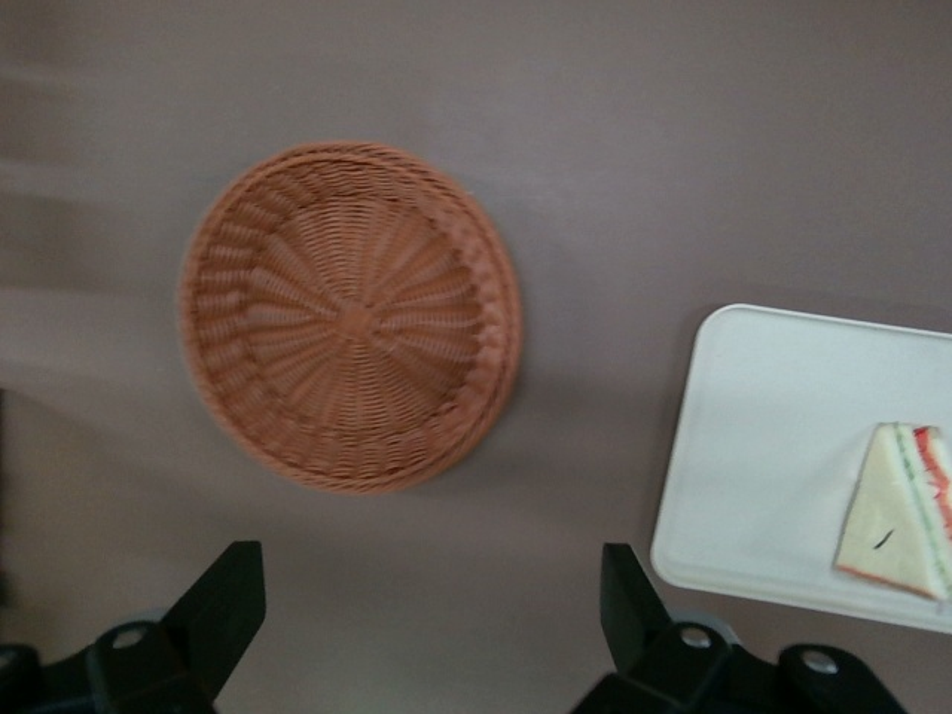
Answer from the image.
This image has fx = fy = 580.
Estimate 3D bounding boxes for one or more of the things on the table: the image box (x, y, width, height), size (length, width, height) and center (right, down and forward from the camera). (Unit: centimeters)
brown wicker basket: [180, 143, 342, 351], [28.2, 28.1, 6.0], [-10.6, -3.0, 50.3] cm

